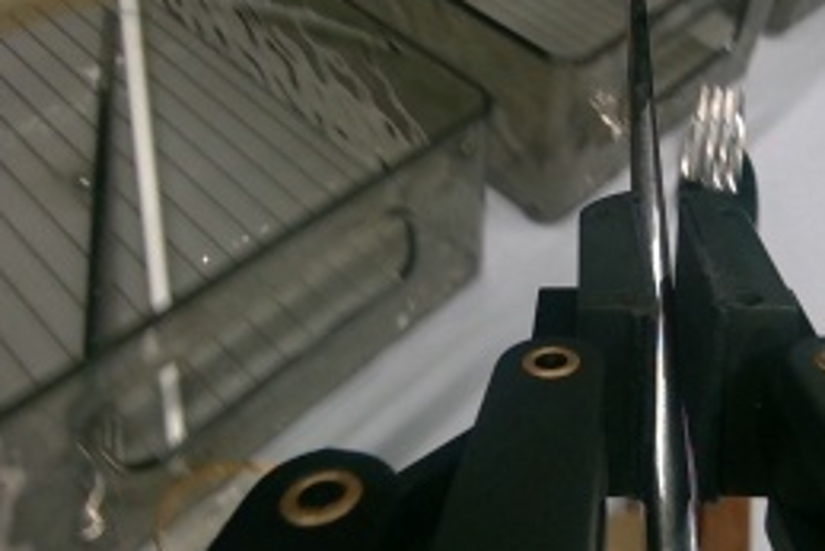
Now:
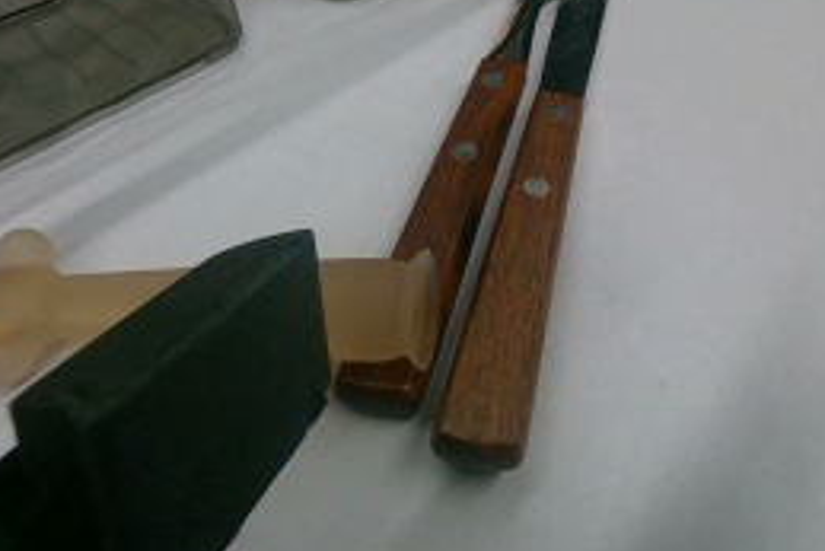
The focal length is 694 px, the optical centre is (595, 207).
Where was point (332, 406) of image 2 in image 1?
out of view
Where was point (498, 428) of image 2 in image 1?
out of view
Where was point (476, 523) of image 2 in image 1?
out of view
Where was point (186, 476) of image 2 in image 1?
on the gripper
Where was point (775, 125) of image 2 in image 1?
out of view
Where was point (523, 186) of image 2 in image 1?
hidden
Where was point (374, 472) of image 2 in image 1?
out of view
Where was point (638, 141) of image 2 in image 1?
hidden
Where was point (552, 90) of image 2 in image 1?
hidden
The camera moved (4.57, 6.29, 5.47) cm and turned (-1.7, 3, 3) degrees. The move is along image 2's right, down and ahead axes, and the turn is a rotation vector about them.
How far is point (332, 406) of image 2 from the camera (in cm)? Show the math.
In image 1: out of view, so can't triangulate
Depth ≈ 13.0 cm
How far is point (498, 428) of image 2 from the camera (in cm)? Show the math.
In image 1: out of view, so can't triangulate
Depth ≈ 12.0 cm
